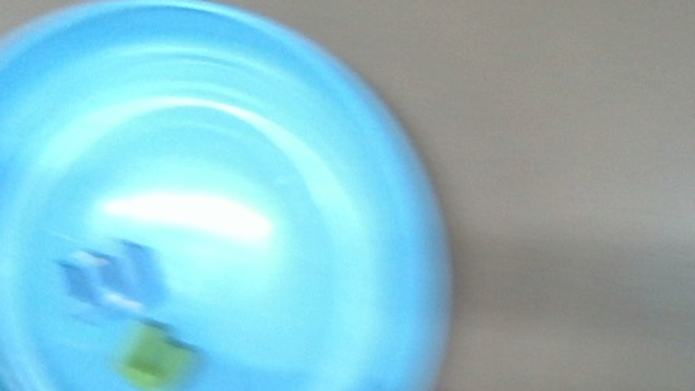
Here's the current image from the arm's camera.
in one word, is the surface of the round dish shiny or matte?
shiny

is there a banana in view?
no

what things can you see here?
a round blue dish, a small blue object, a small green object

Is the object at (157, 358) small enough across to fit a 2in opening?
yes

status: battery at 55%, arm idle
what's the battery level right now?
the battery is at 55%.

